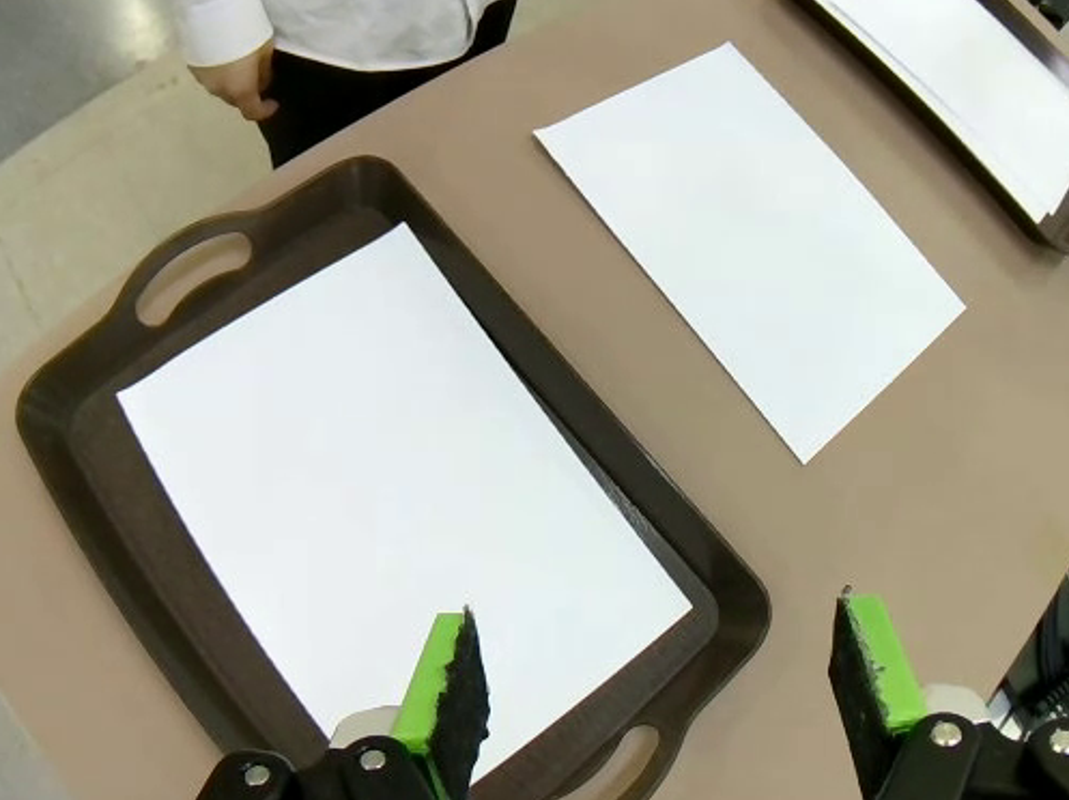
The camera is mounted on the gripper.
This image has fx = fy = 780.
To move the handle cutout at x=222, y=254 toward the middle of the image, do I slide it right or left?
Right
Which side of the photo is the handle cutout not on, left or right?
Right
